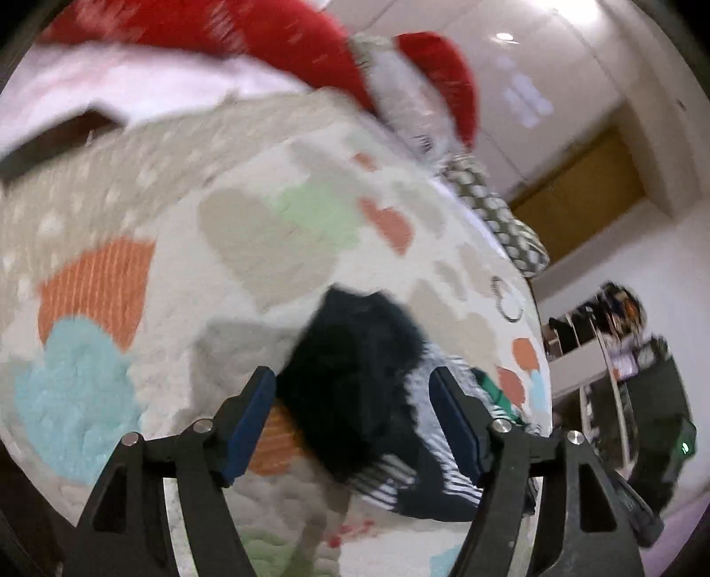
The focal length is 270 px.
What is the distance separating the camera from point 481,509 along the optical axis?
0.044 metres

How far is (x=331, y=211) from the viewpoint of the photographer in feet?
0.945

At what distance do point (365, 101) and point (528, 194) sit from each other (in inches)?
101.52

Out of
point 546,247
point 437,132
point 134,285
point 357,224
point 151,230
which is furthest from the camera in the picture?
point 546,247

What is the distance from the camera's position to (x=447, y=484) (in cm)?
15.8

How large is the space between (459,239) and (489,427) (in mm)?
469

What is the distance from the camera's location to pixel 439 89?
0.610 meters

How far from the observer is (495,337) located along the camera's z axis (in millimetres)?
390

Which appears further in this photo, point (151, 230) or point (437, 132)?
point (437, 132)

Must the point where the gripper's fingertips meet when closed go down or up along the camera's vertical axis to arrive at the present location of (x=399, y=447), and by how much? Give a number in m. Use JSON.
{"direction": "down", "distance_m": 0.059}

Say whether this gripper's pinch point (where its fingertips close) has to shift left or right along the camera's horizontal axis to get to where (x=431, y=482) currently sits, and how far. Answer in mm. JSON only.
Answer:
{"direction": "right", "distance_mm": 55}

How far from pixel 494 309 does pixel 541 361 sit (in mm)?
193

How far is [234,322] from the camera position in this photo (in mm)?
164

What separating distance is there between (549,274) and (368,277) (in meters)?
3.371

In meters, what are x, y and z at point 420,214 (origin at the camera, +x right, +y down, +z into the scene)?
(0.110, -0.136, 0.424)

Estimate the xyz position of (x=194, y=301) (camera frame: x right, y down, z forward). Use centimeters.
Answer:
(-10.1, 0.2, 15.3)

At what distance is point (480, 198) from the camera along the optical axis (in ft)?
2.092

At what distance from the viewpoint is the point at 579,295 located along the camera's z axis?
210.1cm

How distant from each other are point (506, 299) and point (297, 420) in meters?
0.492

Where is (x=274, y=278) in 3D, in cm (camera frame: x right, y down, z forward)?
(-5.9, -1.4, 20.1)

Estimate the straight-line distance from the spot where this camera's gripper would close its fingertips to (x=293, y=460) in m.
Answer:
0.072

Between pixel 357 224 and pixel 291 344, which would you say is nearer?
pixel 291 344

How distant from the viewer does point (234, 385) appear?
0.144 meters

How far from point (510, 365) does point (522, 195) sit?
2.730 m

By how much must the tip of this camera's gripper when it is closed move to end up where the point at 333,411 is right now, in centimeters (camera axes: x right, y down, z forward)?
(-1.1, 3.0, 1.6)

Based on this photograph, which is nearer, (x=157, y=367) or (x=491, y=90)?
(x=157, y=367)

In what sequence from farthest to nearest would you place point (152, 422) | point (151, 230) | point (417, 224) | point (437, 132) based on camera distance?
point (437, 132)
point (417, 224)
point (151, 230)
point (152, 422)
